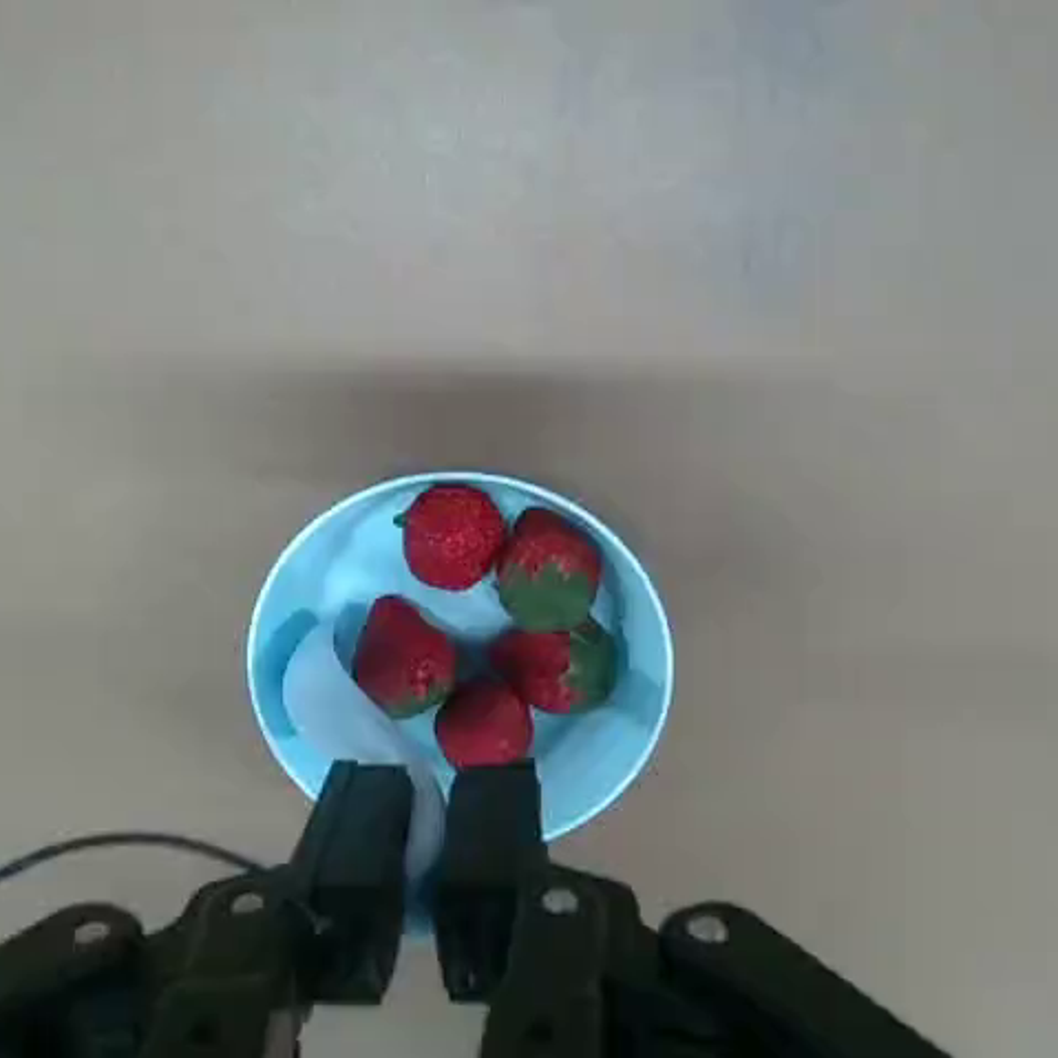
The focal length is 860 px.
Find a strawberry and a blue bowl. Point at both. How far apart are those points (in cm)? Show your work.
Strawberry: at (405, 659), depth ~ 25.9 cm
Blue bowl: at (341, 562), depth ~ 26.4 cm
Offset across the image ~ 3.6 cm
Depth offset = 26.4 - 25.9 = 0.5 cm
Distance = sqrt(offset across the image**2 + depth offset**2) = sqrt(3.6**2 + 0.5**2) = 3.6 cm
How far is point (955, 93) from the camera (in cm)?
23.8
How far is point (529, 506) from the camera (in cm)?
25.7
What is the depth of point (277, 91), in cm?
23.8
